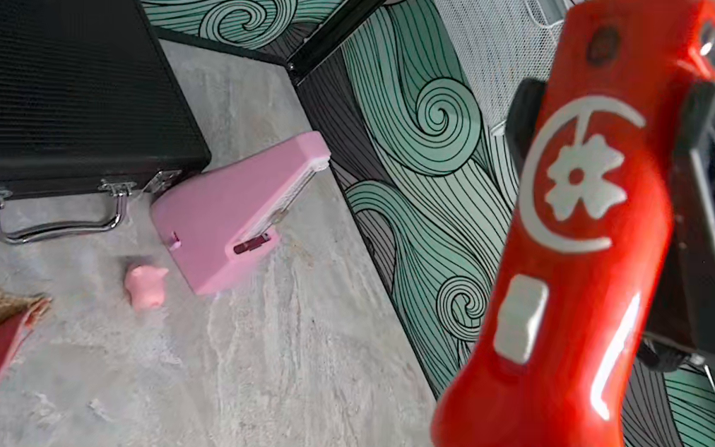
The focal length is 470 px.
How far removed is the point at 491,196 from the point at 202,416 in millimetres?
509

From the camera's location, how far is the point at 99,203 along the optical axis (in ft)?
1.674

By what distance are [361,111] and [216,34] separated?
0.249 meters

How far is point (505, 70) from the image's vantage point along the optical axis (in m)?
0.641

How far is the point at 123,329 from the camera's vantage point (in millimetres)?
470

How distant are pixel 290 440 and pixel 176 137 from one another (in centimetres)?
33.2

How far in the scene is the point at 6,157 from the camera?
1.347 feet

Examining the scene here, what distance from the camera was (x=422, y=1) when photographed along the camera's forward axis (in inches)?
30.57

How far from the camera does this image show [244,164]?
487mm

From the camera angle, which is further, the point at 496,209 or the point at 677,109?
the point at 496,209

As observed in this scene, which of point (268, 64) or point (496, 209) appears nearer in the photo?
point (496, 209)

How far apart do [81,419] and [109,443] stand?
28 millimetres

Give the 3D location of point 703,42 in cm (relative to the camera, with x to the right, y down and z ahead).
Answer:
(7.4, -3.6, 9.6)

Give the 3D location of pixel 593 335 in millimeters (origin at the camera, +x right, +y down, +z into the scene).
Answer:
(48, 22, 90)

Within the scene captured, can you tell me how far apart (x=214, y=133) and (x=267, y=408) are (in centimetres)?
34.1

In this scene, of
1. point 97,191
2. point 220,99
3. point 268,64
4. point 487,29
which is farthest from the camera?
point 268,64

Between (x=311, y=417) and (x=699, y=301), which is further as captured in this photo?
(x=311, y=417)

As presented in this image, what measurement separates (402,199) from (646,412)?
508mm

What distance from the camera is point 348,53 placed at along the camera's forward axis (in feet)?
2.847

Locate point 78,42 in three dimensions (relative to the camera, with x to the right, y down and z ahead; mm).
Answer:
(-258, -157, 504)

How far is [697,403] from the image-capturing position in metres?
0.610

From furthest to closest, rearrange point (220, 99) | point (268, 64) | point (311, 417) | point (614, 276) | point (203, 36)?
point (268, 64) → point (203, 36) → point (220, 99) → point (311, 417) → point (614, 276)

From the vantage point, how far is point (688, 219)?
0.308ft
